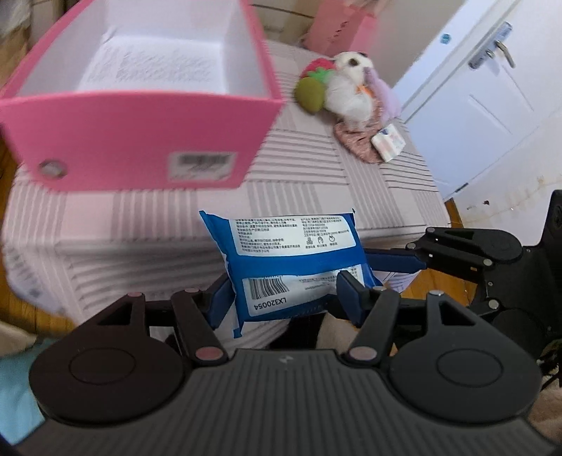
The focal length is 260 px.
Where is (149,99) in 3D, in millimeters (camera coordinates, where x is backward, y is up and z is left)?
(-122, 66, 75)

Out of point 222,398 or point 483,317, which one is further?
point 483,317

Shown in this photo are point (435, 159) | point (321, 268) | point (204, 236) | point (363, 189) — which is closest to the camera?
point (321, 268)

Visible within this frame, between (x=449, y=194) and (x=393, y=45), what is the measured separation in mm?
1090

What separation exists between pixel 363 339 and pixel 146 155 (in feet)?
0.568

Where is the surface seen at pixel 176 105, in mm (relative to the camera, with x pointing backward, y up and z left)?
(-133, 64, 62)

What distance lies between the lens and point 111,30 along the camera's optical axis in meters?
0.249

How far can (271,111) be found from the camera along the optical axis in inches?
6.22

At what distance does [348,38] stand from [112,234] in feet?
2.846

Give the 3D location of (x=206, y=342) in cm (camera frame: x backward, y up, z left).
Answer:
(-6.5, -3.5, 2.2)

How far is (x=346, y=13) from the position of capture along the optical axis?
2.280ft

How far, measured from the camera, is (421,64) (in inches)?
22.70

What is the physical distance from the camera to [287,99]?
33.8 cm

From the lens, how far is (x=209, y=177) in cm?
21.1

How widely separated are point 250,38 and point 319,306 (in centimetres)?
24.3

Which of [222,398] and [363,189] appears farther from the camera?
[363,189]

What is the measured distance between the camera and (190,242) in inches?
7.97

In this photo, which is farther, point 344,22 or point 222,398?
point 344,22

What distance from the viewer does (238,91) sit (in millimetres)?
245

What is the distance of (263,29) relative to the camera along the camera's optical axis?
97.4 cm

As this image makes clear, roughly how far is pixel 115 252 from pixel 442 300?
0.215 metres

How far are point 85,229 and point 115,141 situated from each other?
83 millimetres

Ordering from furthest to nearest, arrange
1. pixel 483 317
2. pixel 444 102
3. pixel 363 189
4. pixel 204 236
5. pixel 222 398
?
pixel 444 102, pixel 363 189, pixel 204 236, pixel 483 317, pixel 222 398
